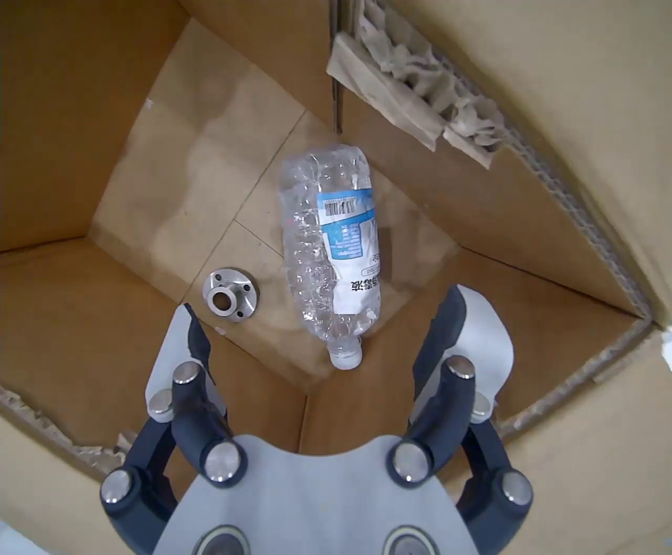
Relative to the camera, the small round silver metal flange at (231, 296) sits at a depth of 24.4 cm.
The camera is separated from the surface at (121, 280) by 23.8 cm.
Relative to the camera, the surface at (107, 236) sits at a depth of 24.4 cm.
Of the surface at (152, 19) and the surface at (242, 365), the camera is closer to the surface at (152, 19).
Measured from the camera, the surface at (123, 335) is 20.1 cm away.
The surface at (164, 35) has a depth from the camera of 17.7 cm.
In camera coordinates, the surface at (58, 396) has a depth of 14.2 cm.
